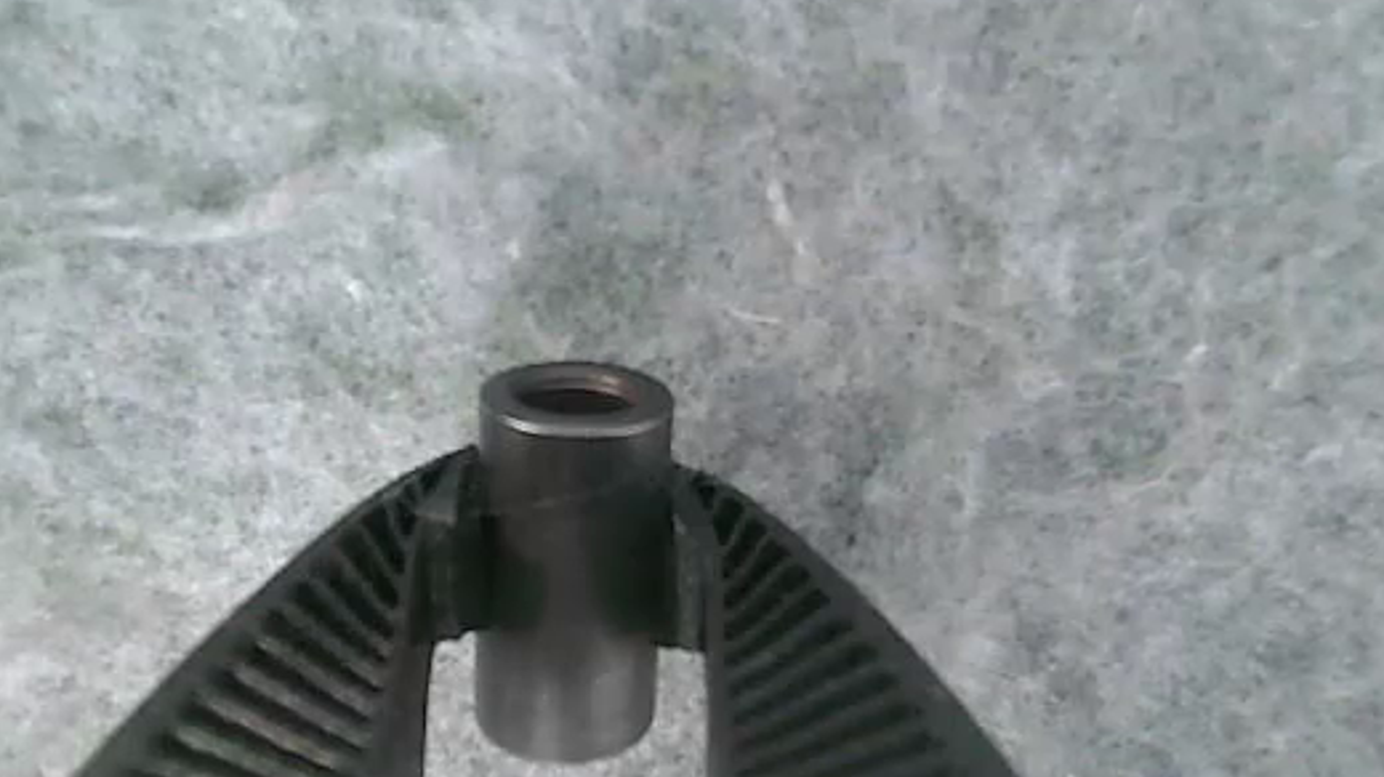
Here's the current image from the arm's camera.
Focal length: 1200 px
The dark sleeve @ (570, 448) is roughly 1.7 centimetres across.
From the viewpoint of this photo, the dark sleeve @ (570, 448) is 10.8 centimetres away.
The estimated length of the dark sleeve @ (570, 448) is 3.9 centimetres.
